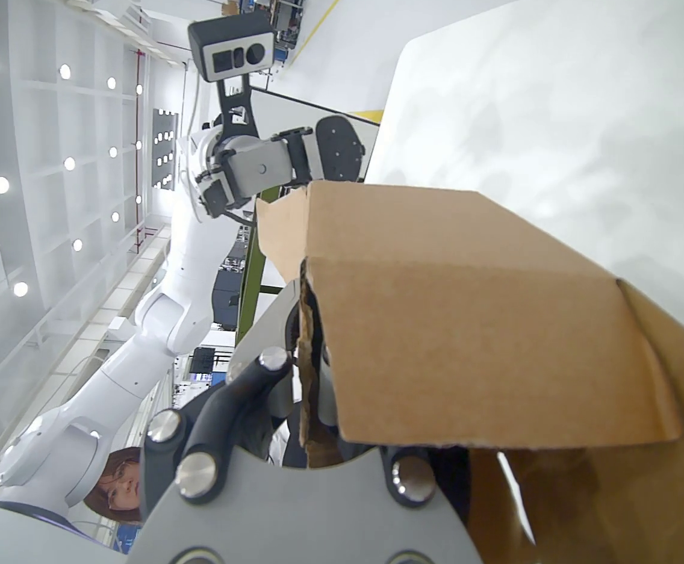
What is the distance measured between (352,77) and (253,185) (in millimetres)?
2118

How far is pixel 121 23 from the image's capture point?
329.2 centimetres

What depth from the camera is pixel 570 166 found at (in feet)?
0.732

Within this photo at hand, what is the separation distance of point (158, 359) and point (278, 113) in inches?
52.51

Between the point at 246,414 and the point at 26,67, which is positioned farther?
the point at 26,67

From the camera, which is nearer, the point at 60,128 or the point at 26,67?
the point at 26,67

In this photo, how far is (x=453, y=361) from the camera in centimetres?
6.4

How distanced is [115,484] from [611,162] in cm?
119.8

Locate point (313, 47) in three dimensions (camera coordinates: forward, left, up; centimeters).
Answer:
(282.7, 29.9, 249.8)

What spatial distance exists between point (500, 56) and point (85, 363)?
5.696 meters

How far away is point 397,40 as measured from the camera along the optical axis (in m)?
1.430

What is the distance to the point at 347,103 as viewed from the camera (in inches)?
75.77

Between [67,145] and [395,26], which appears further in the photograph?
[67,145]

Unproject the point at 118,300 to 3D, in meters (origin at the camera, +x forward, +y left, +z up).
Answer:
(4.781, 4.068, -0.332)

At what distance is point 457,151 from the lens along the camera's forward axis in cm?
32.7

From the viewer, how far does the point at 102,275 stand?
4.750m

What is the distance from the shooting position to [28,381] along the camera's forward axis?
346.4 centimetres

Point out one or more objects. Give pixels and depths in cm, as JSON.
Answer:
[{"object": "carton", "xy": [483, 333], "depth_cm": 6.5}]
